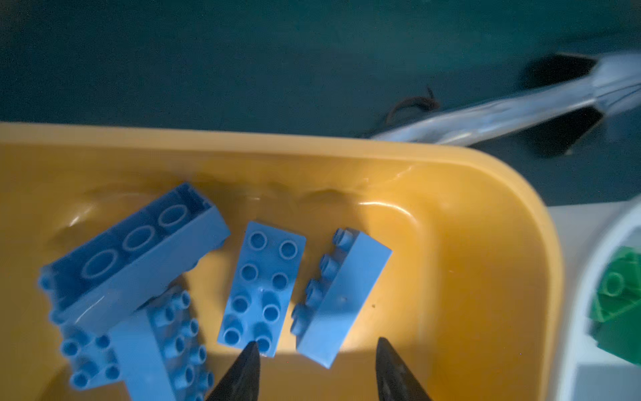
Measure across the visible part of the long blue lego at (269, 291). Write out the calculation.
Actual span ≈ 3.1 cm
Opposite edges: (233, 281), (290, 297)
Span in pixels = √((290 − 233)² + (297 − 281)²) = 59 px
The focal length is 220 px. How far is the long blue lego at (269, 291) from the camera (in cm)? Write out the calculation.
Distance = focal length × actual span ÷ span in pixels = 220 × 3.1 ÷ 59 = 11.6 cm
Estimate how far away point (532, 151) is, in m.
0.15
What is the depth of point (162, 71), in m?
0.13
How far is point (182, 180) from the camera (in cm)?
11.3
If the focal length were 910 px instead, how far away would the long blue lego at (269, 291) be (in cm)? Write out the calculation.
Distance = focal length × actual span ÷ span in pixels = 910 × 3.1 ÷ 59 = 47.8 cm
